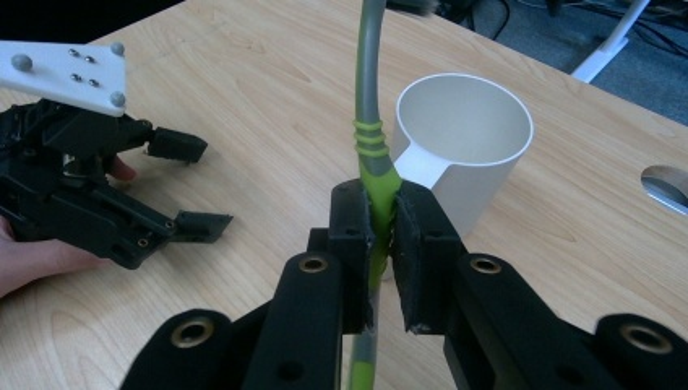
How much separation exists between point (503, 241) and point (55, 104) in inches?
11.26

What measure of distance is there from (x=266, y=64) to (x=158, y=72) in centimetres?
11.5

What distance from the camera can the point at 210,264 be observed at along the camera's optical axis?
9.86 inches

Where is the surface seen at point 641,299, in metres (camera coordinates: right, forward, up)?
(0.202, 0.237, -0.071)

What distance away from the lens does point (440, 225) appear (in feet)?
0.265

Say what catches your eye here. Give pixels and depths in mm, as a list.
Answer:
- mug [463, 153]: 257 mm
- disc [669, 184]: 310 mm
- green grip [374, 174]: 98 mm

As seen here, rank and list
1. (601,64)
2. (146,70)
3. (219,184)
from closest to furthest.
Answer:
(219,184) < (146,70) < (601,64)

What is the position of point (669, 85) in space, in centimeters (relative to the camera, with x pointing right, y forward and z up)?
(118.8, 127.9, 39.8)

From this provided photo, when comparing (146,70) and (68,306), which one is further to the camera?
(146,70)

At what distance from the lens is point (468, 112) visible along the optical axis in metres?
0.233

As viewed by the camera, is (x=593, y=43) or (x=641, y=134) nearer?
(x=641, y=134)

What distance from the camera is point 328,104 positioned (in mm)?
345

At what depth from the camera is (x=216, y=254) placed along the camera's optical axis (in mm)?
255

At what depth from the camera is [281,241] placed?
0.859 ft

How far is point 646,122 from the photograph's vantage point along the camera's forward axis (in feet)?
1.089

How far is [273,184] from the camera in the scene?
0.955ft

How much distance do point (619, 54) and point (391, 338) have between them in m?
1.700

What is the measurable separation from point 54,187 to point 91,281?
0.092 meters
